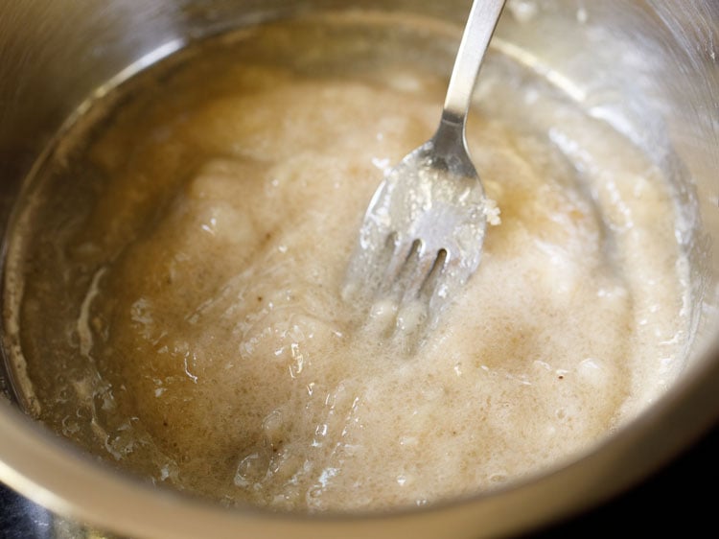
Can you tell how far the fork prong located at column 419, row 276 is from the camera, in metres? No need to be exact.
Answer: 0.25 metres
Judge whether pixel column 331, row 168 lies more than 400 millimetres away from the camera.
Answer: no
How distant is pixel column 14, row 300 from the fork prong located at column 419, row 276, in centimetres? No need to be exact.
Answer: 9 centimetres
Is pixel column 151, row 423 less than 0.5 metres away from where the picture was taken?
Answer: yes
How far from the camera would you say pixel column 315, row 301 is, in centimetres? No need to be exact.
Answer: 24 centimetres
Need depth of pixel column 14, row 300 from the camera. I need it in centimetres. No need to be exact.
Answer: 25 centimetres
